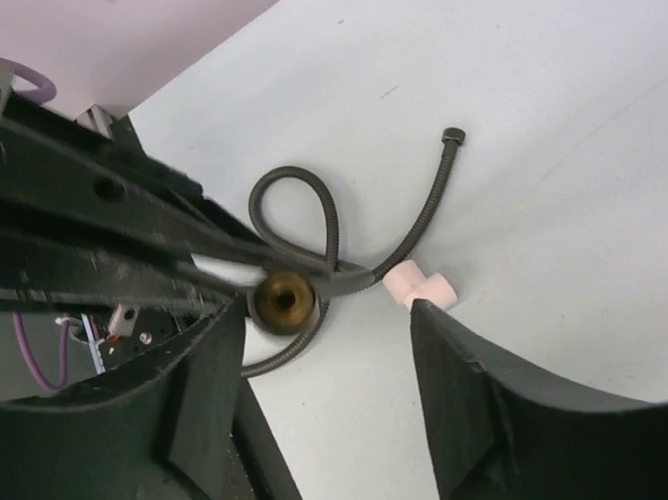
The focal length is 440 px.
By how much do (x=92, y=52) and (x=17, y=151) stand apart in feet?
1.994

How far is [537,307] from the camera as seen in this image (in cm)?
41.0

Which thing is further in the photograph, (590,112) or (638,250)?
(590,112)

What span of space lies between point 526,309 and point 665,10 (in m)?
0.353

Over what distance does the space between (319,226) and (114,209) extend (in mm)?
365

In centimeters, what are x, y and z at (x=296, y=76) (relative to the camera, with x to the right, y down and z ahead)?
(-4.9, -23.0, 58.6)

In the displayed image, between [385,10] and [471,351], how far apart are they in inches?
23.07

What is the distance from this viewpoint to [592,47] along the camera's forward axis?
0.476 m

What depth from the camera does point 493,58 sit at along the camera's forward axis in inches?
20.01

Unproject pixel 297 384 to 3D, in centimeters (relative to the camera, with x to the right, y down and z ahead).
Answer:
(-3.7, 13.9, 45.4)

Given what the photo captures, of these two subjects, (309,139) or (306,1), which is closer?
(309,139)

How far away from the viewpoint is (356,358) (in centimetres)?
44.5

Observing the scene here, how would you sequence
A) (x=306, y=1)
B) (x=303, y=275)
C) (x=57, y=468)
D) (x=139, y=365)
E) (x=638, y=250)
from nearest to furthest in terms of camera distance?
1. (x=57, y=468)
2. (x=139, y=365)
3. (x=303, y=275)
4. (x=638, y=250)
5. (x=306, y=1)

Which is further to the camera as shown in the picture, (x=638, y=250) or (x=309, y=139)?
(x=309, y=139)

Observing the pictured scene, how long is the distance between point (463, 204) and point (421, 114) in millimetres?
125

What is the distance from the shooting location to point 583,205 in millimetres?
427

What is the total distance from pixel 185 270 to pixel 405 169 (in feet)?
1.251

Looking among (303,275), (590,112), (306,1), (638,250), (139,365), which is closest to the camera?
(139,365)

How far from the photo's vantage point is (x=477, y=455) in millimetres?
80

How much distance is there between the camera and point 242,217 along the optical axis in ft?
1.771

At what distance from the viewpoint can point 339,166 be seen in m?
0.522

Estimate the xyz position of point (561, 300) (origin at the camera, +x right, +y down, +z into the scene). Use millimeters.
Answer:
(210, 47, 406)

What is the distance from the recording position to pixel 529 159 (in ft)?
1.501
